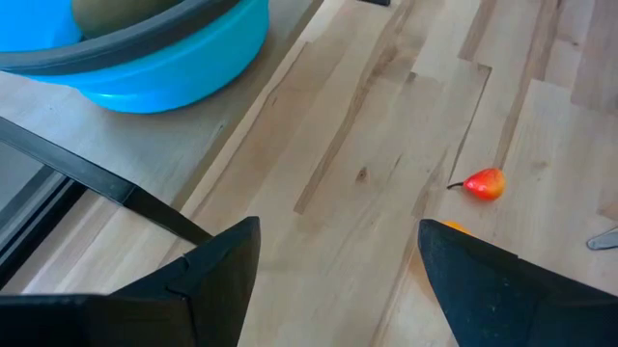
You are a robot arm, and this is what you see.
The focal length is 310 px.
In the wrist cam, what up/down offset separates the end effector's pointing axis from the olive-green oval fruit seen at (103, 15)? (in cm) up 8.3
What's the sideways correction so the jaws line up with the olive-green oval fruit seen at (103, 15)? (in cm) left 13.6
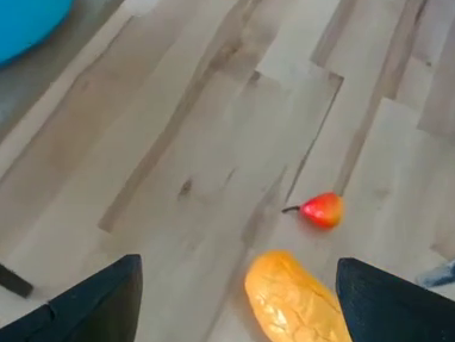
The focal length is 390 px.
In the wrist cam, what up/down offset separates the end effector's pointing axis from the elongated orange-yellow fruit seen at (295, 306)? (in cm) down 9.7
What's the sideways correction so the jaws line up with the elongated orange-yellow fruit seen at (295, 306)? (in cm) right 5.0
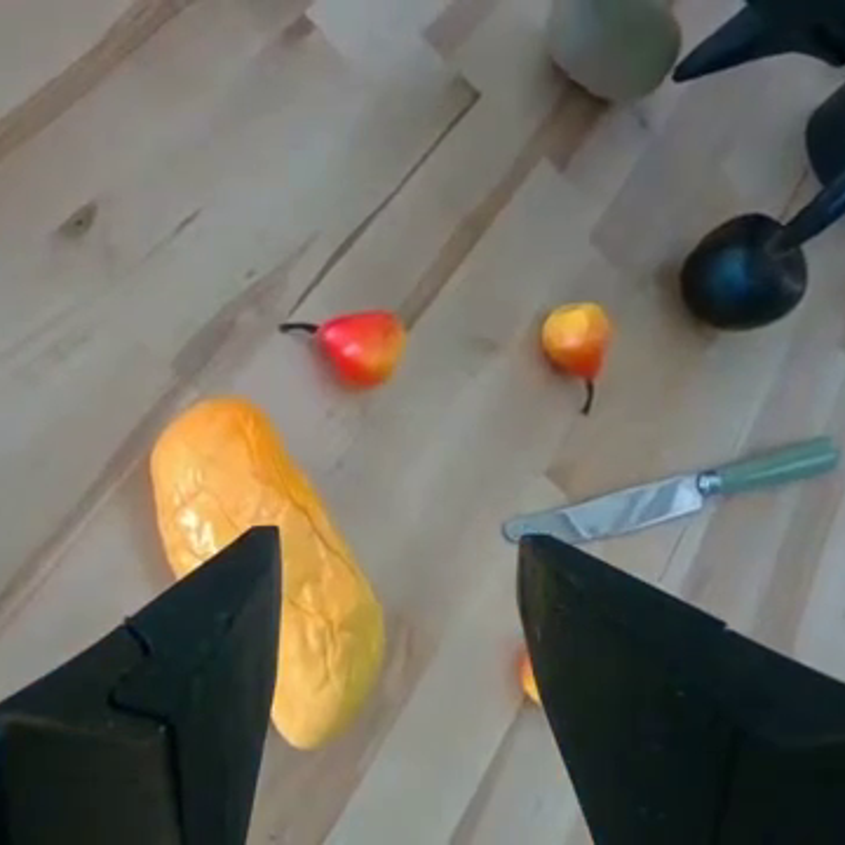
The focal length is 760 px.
What's the sideways correction so the jaws line up with the long yellow fruit seen at (228, 480)? (in cm) left 4.3
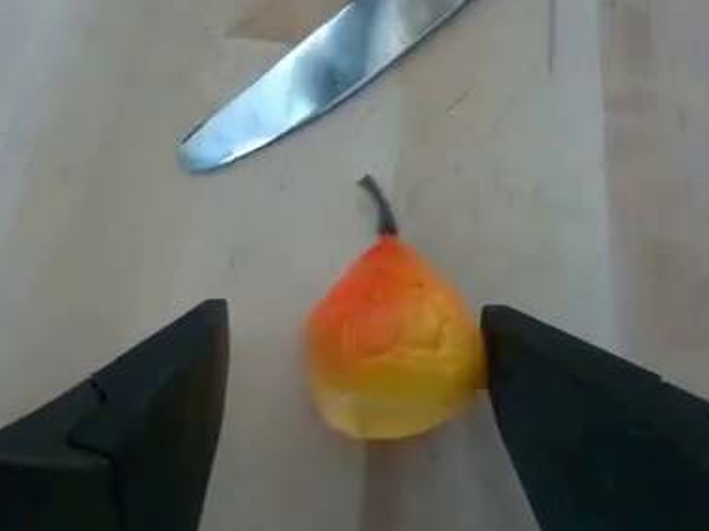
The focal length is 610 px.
What's the sideways correction so the jaws line up with the elongated orange-yellow fruit seen at (394, 331)? (in cm) right 0.4
